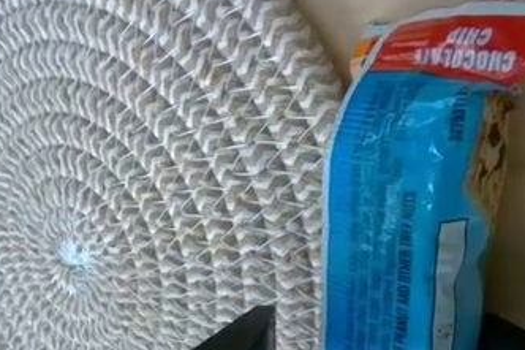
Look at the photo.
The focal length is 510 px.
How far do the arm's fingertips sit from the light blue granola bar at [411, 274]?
0.031 metres
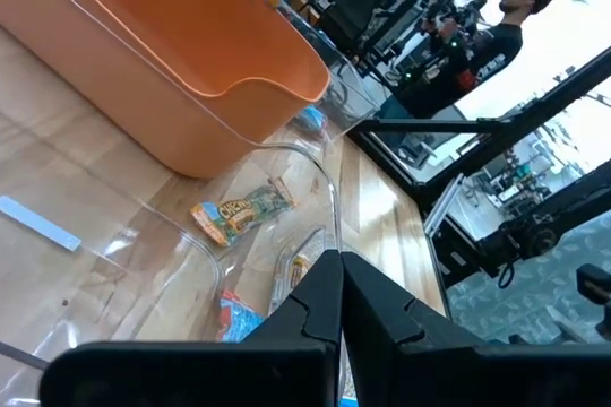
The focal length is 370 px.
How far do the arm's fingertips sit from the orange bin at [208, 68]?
0.360 metres
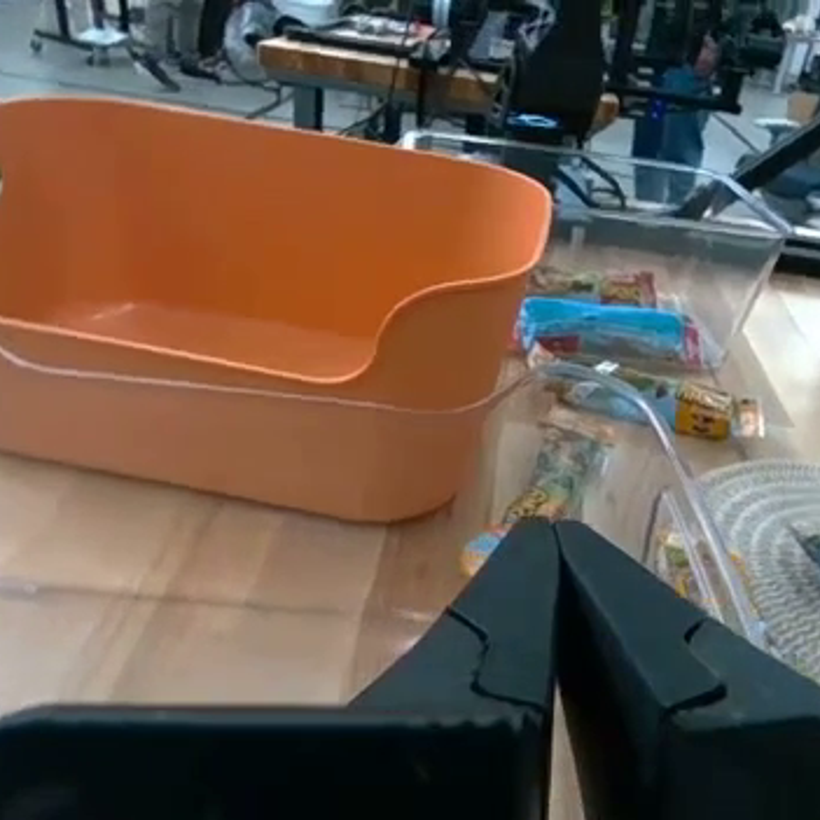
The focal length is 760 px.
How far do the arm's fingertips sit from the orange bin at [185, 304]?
0.410 metres
